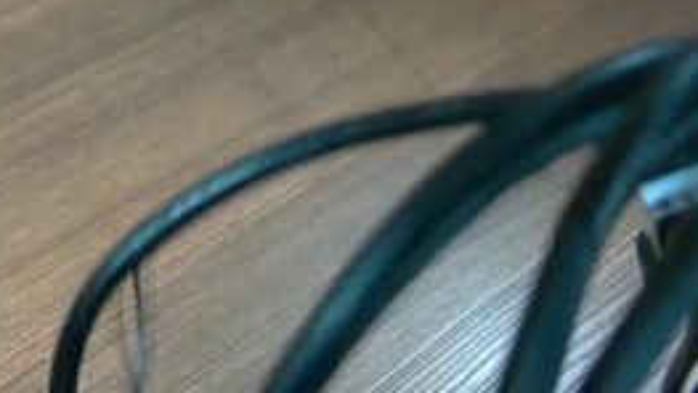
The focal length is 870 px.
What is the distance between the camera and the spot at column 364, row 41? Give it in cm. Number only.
62.4
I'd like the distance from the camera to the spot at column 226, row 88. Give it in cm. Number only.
56.9
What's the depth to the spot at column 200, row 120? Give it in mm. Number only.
550
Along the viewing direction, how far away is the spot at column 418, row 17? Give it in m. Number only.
0.650
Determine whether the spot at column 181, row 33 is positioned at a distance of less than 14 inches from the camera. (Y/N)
N.
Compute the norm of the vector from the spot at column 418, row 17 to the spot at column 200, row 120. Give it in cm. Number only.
19.2
